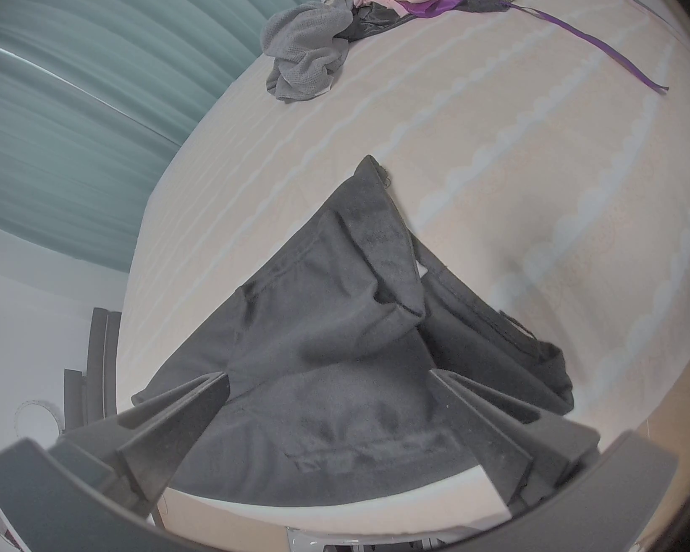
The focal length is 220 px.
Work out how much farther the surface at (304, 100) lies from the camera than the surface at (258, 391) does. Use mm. 117 mm.
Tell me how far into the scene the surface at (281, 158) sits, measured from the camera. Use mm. 259 mm.
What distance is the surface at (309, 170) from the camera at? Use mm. 222 mm.
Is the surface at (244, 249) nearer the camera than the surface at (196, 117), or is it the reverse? The surface at (244, 249).
